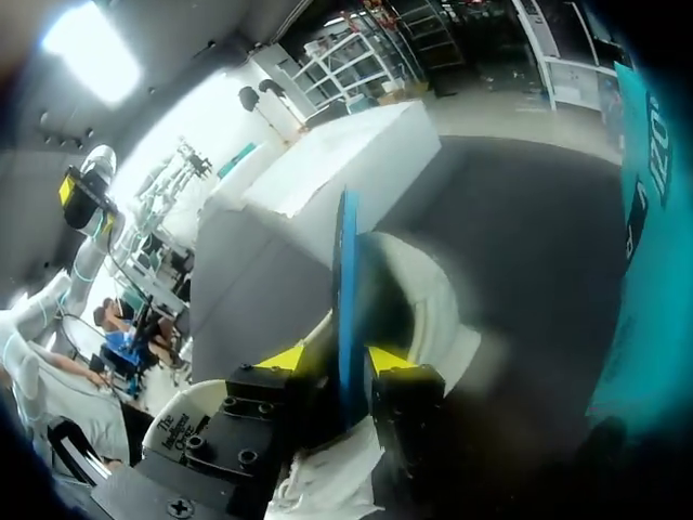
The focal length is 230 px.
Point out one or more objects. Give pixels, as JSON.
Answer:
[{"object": "insole", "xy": [344, 261]}]

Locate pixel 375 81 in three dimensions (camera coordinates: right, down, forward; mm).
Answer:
(576, -2913, 2844)

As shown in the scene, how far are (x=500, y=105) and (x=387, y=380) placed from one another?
293.5cm

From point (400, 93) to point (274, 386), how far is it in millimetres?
3348

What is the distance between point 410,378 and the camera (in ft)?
0.26

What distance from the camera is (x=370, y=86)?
9.837 ft

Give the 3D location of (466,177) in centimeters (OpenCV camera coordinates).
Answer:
(17.7, -11.8, 26.9)

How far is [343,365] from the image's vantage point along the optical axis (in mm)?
103

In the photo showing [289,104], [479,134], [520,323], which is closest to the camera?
[520,323]

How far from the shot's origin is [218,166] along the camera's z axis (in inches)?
140.50

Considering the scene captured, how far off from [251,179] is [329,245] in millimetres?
764

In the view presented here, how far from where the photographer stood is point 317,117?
1.34 m

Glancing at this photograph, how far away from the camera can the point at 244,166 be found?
839 millimetres

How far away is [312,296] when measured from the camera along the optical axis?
0.31 meters

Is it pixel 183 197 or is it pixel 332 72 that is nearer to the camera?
pixel 332 72

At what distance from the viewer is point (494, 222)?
207 millimetres

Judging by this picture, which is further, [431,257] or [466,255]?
[431,257]

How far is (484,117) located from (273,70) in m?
4.14
